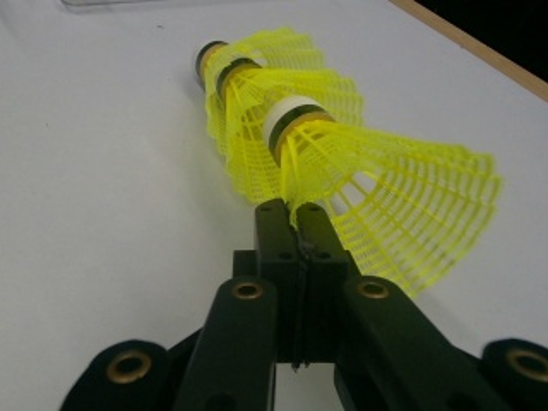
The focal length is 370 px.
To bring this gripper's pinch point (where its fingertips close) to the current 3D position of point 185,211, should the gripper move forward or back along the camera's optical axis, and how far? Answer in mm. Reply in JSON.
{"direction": "forward", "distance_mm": 50}

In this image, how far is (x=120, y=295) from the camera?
0.13 metres

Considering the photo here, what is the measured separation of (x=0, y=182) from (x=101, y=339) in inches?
3.29

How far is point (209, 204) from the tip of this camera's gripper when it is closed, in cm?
6.5

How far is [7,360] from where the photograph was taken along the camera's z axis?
112mm

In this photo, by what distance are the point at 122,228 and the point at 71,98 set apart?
8.9 centimetres

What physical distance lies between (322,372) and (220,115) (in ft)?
0.39

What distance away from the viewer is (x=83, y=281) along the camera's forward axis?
0.13 meters

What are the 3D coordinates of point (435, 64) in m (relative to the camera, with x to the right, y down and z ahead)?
(0.133, -0.117, 0.313)

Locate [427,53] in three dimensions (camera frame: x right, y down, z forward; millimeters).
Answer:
(130, -129, 322)

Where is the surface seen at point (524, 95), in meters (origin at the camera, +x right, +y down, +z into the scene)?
(0.206, -0.091, 0.316)

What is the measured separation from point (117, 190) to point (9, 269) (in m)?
0.05

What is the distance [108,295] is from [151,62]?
0.504 ft

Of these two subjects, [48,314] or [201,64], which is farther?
[201,64]

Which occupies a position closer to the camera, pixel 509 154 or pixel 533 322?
pixel 533 322

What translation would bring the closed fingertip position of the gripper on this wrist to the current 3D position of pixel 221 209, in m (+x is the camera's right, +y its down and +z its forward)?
(-0.027, -0.005, 0.055)

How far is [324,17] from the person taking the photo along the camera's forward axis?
0.32 metres

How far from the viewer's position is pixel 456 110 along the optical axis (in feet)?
0.90

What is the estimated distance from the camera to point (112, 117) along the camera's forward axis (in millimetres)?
188

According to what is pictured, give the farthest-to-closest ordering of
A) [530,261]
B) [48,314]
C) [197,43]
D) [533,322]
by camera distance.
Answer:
[197,43]
[530,261]
[533,322]
[48,314]

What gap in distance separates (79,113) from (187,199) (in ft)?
0.25

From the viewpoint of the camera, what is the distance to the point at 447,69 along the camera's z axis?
0.31 m

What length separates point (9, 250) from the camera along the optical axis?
133mm

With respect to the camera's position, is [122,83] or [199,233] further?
[122,83]

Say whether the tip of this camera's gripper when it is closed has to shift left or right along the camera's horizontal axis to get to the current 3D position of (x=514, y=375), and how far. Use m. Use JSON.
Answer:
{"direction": "right", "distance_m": 0.031}

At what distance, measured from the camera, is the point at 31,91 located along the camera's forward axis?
186mm

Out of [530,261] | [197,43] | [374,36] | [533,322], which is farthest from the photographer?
[374,36]
